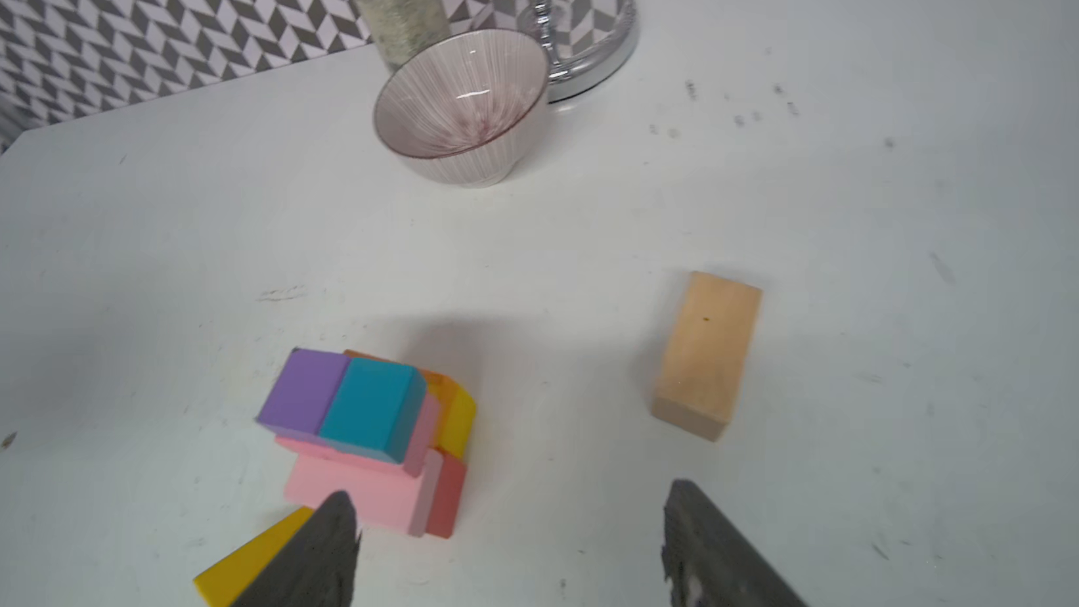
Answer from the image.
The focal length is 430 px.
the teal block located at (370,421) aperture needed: 31 mm
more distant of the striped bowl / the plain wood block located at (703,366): the striped bowl
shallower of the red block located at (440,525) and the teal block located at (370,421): the teal block
